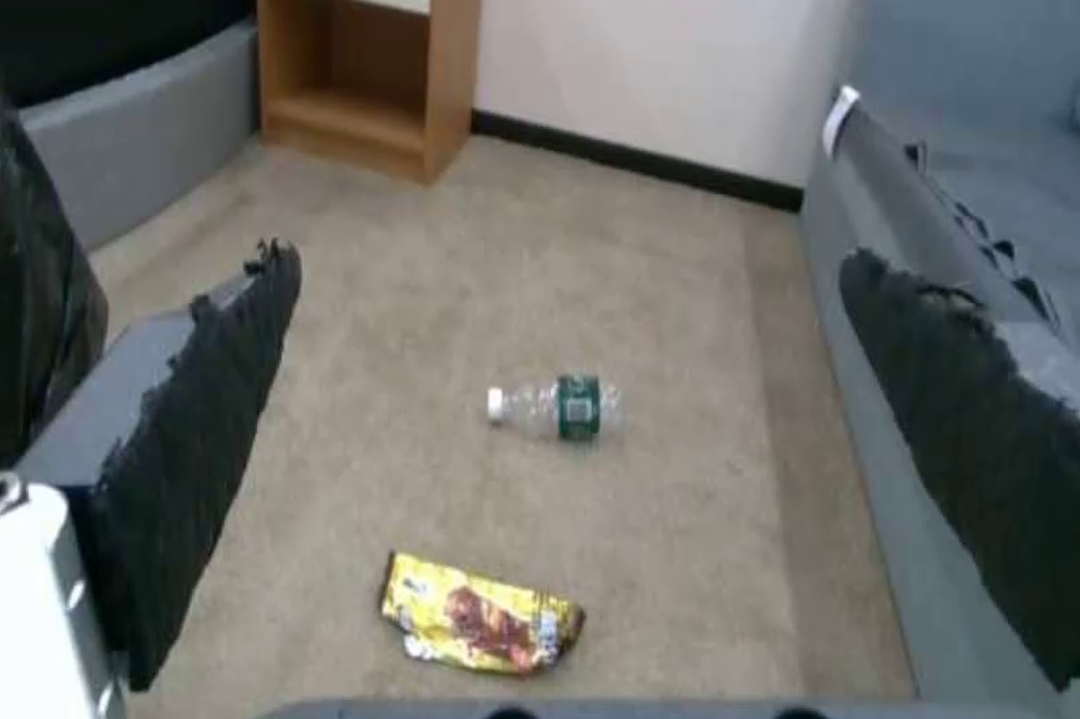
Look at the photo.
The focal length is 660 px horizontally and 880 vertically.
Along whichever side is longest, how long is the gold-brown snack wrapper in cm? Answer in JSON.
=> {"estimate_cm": 18.8}
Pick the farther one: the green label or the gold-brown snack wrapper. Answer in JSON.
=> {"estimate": "green label"}
